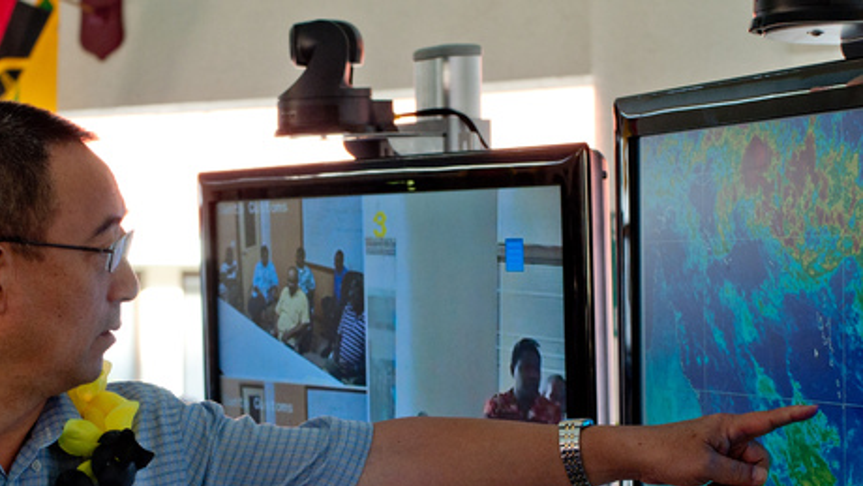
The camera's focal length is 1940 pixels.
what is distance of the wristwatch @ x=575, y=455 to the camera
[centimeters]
168.5 cm
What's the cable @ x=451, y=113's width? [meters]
0.007 m
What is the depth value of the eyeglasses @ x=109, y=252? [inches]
69.4 in
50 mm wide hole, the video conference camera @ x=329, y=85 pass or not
No
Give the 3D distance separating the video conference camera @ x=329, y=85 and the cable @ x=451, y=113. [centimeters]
12.8 cm
